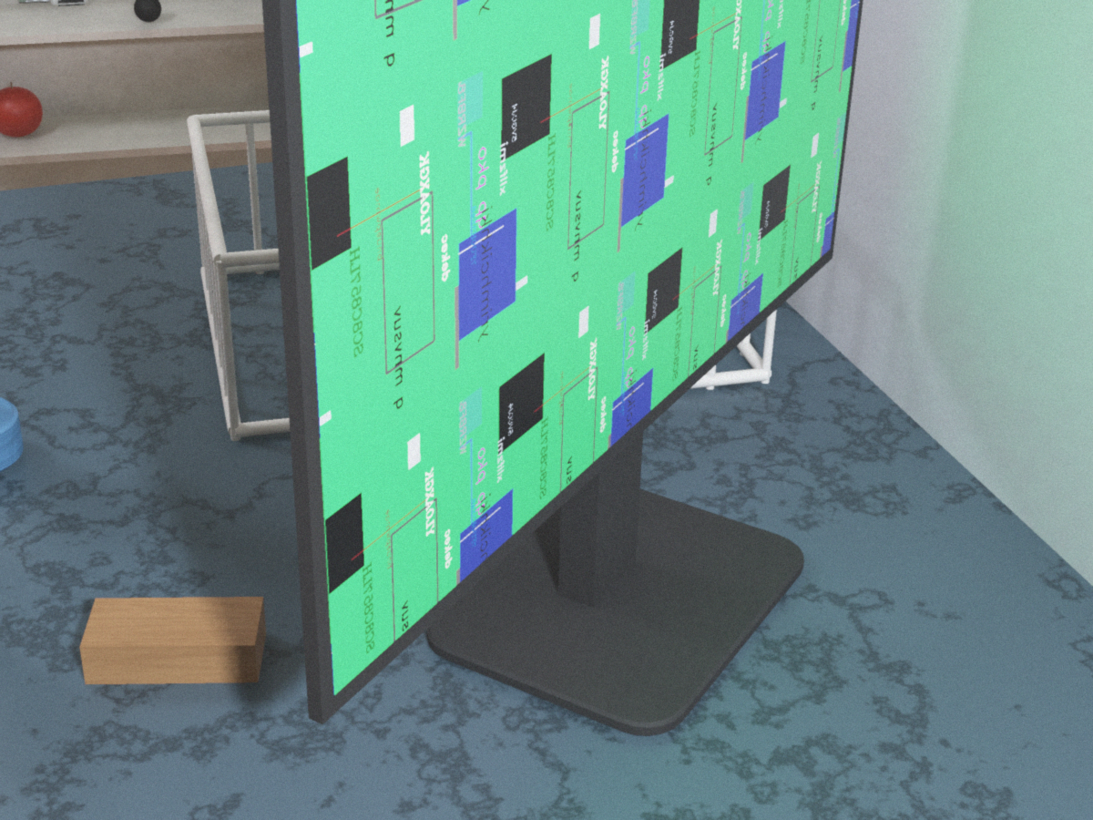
Prompt: what is distance of the point at <748, 591> to the camera
Give it in inches.
Response: 40.5 in

Prompt: Which one is closer up, the monitor seen at <536, 322> or the point at <531, 563>?
Response: The monitor seen at <536, 322>

Prompt: Estimate the distance between the camera and the block seen at <174, 640>. Give it in inches.
Response: 37.2 in

Prompt: Please identify which of the point at <752, 312> and the point at <432, 347> is nearest the camera.
Response: The point at <432, 347>

Prompt: At what distance from the camera does the point at <897, 271> appear? Give it in inches.
Response: 48.4 in

Prompt: How long would a straight line from the monitor seen at <536, 322> to the block seen at <174, 640> be? Give it in inches.
Response: 11.9 in

Prompt: Find the distance between the point at <752, 312> and the point at <432, 347>. Give it in inches.
Response: 15.6 in

